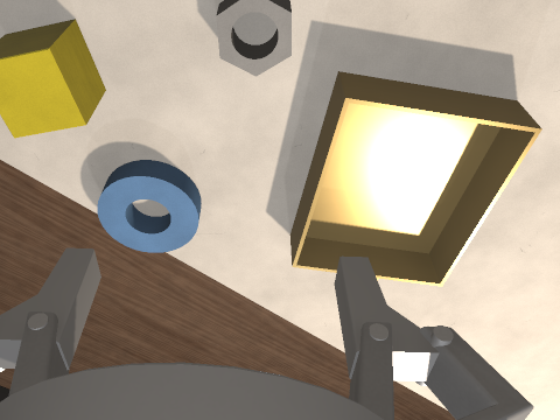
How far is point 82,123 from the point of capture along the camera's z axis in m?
0.252

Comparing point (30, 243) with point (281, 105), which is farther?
point (30, 243)

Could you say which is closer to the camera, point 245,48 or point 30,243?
point 245,48

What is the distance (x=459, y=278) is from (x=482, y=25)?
0.687ft

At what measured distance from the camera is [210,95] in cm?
29.1

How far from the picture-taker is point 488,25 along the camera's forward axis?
0.887ft

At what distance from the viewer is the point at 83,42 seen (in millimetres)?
264

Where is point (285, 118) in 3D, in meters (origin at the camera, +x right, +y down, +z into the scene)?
(0.003, -0.058, 0.303)

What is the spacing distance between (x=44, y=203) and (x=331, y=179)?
1.284 m

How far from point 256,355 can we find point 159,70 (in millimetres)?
1753

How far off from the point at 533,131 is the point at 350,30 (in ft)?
0.381

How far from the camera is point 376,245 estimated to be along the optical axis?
1.224 feet

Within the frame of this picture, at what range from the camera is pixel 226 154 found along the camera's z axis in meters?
0.319

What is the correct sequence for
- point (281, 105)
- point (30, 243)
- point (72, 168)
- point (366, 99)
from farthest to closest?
point (30, 243) > point (72, 168) > point (281, 105) > point (366, 99)

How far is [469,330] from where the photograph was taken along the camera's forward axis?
450 millimetres

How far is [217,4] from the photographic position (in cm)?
25.7

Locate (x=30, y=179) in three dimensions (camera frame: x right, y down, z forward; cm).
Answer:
(-71.4, -8.9, 132.3)
